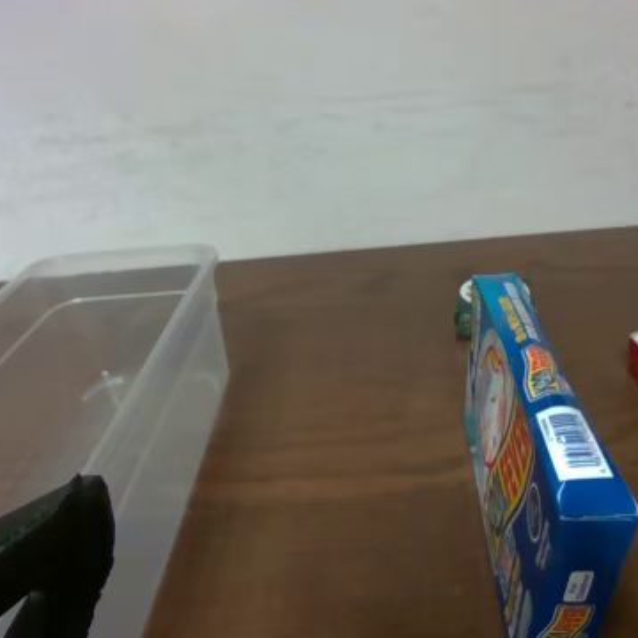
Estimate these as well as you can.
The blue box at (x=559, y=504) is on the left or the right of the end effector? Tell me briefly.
I'm going with right.
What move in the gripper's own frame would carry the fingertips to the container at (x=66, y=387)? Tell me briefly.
It's 23.4 centimetres left, 14.2 centimetres down and 27.4 centimetres forward.
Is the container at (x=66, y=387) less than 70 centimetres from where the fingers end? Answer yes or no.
yes
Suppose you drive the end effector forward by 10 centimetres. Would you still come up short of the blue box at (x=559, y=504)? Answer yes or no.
no
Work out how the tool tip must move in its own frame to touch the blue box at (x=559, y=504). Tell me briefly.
Move 5.3 centimetres right, 6.0 centimetres down and 7.1 centimetres forward.
